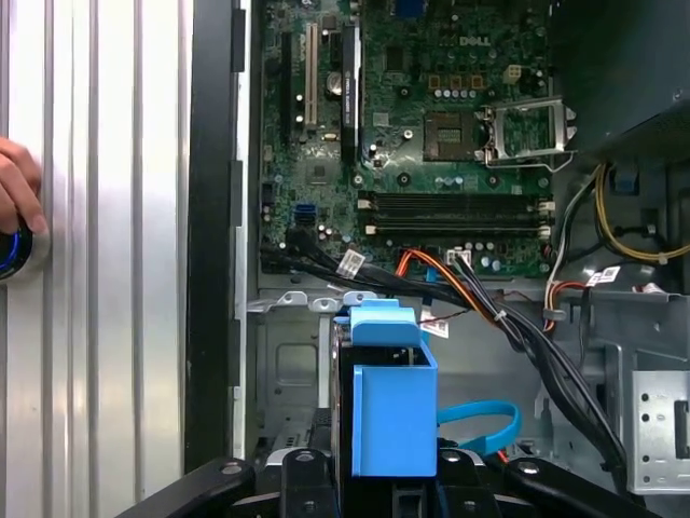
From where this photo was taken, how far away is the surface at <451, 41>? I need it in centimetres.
36.4 cm
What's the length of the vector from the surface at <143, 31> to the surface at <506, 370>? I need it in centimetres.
44.4 cm
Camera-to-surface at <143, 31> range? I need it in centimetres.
38.4 cm
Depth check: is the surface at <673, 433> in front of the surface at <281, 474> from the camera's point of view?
Nope
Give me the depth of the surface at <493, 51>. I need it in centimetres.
35.5 cm
